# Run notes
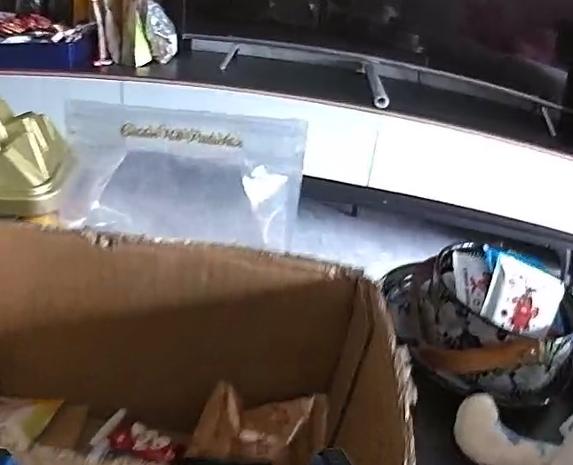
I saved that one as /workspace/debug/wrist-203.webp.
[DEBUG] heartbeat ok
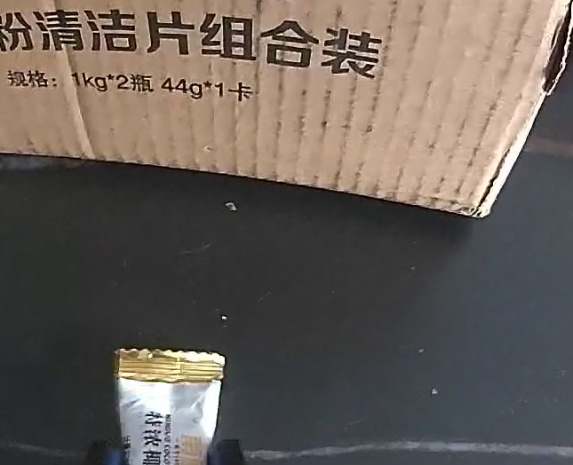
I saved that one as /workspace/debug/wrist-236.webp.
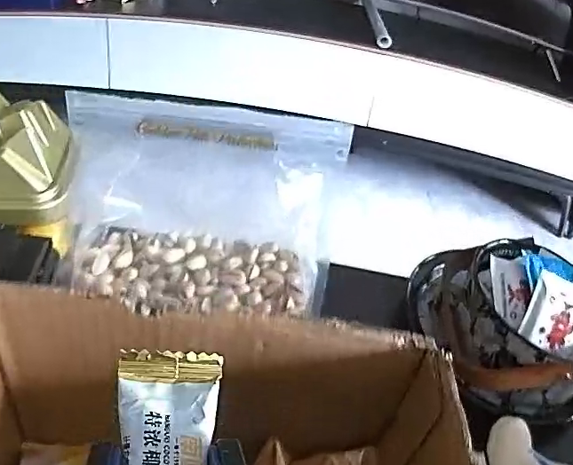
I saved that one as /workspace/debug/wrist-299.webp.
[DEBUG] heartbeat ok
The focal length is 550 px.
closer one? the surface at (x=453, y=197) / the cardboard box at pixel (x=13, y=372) the cardboard box at pixel (x=13, y=372)
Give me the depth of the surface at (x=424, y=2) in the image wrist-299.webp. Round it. 141cm
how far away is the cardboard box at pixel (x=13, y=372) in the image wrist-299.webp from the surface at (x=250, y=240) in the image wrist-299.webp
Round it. 21cm
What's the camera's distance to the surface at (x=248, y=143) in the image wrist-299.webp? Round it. 38cm
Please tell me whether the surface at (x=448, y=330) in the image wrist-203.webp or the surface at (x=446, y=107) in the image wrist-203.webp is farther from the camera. the surface at (x=446, y=107) in the image wrist-203.webp
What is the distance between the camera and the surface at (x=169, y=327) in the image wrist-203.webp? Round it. 31cm
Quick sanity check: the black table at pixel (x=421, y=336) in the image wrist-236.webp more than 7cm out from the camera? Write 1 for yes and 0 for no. 1
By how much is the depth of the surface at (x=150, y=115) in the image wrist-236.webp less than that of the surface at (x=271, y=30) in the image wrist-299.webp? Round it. 104cm
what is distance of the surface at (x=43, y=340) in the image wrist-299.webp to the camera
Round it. 25cm
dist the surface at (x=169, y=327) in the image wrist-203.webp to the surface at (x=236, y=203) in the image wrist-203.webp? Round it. 17cm
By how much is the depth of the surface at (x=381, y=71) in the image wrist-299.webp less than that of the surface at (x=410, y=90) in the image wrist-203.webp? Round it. 25cm
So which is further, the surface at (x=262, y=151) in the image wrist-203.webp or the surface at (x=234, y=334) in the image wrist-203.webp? the surface at (x=262, y=151) in the image wrist-203.webp
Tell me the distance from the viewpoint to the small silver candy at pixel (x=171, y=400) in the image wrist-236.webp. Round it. 11cm
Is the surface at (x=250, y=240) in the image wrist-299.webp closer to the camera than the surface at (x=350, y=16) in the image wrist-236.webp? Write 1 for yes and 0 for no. 0
